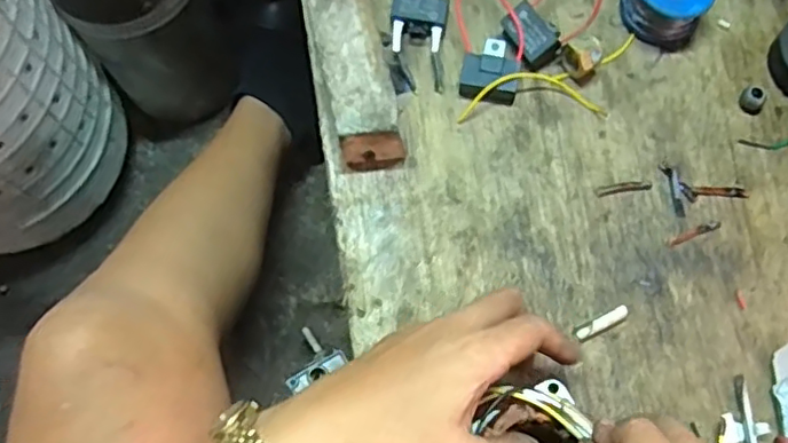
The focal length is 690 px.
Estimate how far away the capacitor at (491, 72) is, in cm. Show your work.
Opposite edges: (491, 39), (491, 103)
Physical span ≈ 4.1 cm
Span in pixels = 103 - 39 = 64 px
Distance = focal length × physical span / span in pixels = 690 × 4.1 / 64 = 44.2 cm
